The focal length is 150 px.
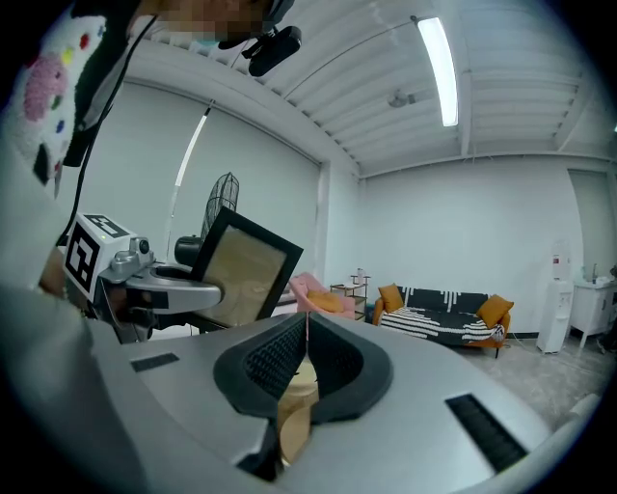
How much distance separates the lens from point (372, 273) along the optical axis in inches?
95.22

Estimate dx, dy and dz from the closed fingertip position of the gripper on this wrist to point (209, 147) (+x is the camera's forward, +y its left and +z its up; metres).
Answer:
(1.018, 0.987, 1.030)

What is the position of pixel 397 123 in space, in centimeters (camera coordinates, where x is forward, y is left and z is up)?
(143.4, -119.2, 164.1)

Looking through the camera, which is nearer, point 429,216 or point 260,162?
point 260,162

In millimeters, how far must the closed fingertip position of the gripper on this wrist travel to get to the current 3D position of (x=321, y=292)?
1572

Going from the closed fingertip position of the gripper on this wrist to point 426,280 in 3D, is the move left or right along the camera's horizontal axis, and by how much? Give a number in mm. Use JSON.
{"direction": "right", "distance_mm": 1782}

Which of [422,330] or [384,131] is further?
[384,131]

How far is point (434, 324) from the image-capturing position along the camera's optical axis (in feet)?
3.987

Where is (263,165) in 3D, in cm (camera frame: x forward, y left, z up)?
(155.8, 53.8, 94.0)

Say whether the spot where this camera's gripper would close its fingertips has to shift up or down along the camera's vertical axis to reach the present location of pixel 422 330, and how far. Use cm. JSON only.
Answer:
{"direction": "down", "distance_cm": 93.5}

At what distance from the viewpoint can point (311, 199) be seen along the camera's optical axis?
6.880 ft

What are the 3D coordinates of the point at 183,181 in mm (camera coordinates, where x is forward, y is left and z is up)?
(1008, 1129, 567)

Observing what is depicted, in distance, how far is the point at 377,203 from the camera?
2519mm

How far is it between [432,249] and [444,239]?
24.0 cm

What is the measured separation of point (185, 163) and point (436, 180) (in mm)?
3310

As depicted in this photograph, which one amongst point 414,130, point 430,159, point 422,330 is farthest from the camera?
point 430,159

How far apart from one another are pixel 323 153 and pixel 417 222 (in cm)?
183.5

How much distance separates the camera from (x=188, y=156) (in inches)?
38.84

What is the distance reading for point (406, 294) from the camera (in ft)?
6.428

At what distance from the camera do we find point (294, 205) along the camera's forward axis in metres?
1.872

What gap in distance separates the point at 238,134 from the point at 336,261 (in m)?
2.103

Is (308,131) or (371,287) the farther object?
(371,287)

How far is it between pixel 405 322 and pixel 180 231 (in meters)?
2.554

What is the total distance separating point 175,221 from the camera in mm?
996

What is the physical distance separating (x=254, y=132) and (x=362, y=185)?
2170 millimetres

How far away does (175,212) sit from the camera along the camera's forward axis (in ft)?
3.249

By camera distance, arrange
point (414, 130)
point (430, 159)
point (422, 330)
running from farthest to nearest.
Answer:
point (430, 159) > point (414, 130) > point (422, 330)
